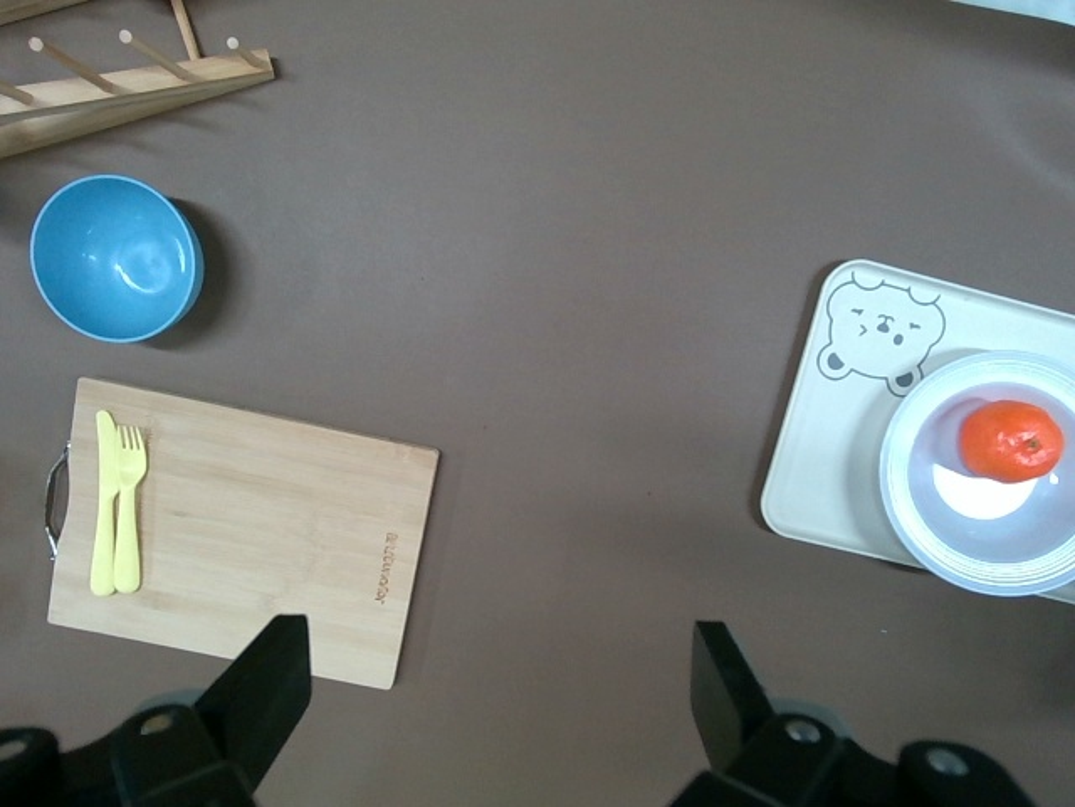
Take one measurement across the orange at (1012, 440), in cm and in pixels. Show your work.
Physical span ≈ 7.3 cm
Edges: (1012, 400), (1012, 481)
Span in pixels = 481 - 400 = 81 px
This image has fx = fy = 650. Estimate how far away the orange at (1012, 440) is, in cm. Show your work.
Distance = focal length · physical span / span in pixels = 650 · 7.3 / 81 = 58.6 cm
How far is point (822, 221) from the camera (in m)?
0.594
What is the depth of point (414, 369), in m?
0.600
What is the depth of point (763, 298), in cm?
60.1
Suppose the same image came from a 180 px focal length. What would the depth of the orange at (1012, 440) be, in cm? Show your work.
Distance = focal length · physical span / span in pixels = 180 · 7.3 / 81 = 16.2 cm
